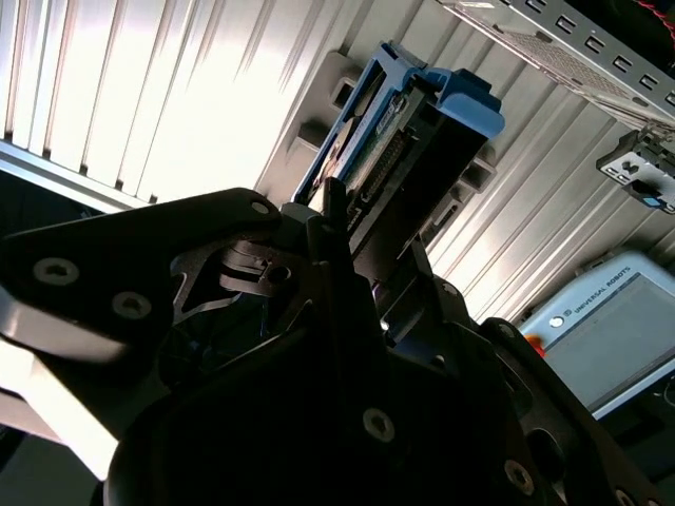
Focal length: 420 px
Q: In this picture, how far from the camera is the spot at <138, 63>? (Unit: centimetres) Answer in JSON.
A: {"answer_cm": 40.6}
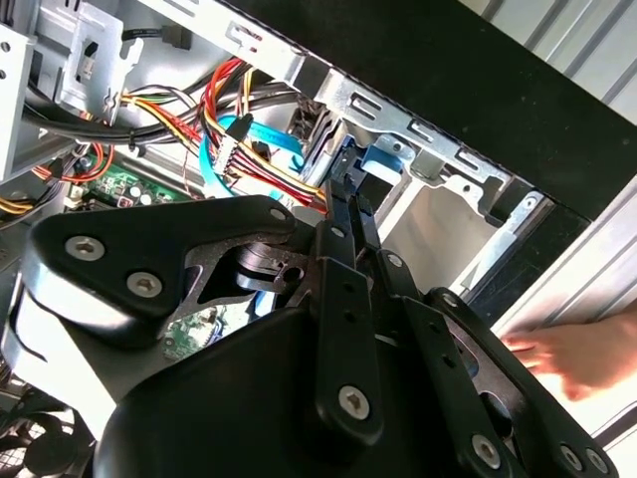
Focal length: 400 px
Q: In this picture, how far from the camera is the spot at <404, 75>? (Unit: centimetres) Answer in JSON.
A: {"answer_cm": 13.0}
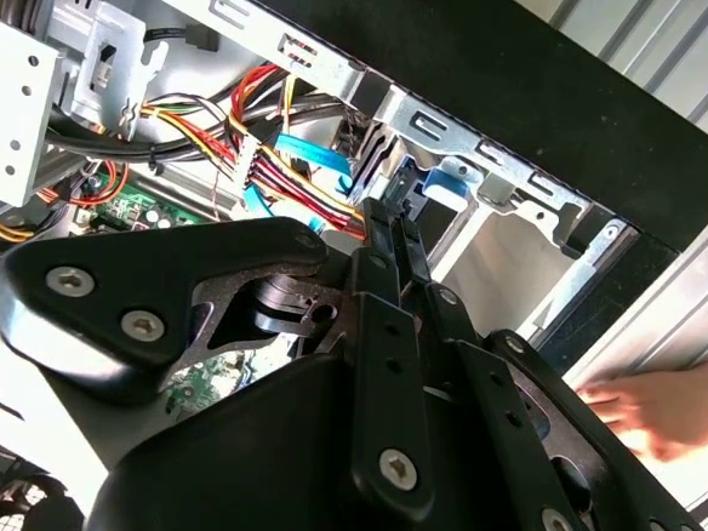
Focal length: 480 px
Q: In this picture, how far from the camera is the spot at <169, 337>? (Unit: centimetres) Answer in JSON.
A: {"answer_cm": 7.1}
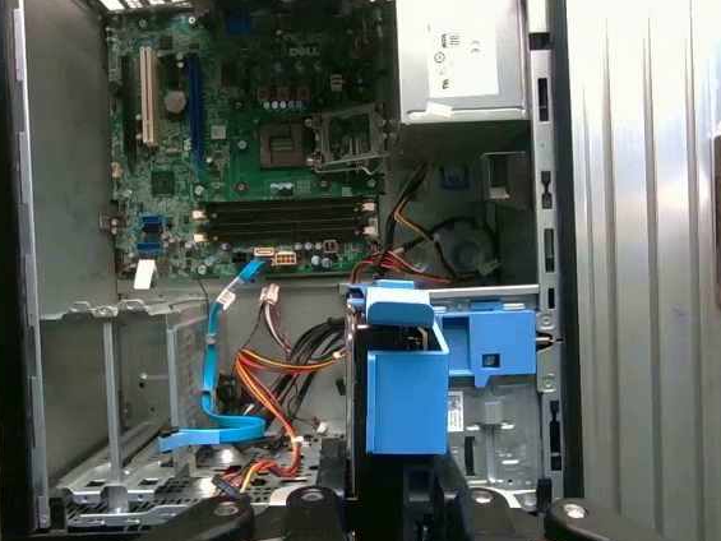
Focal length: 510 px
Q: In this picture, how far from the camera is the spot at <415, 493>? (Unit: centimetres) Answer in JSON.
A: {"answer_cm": 12.7}
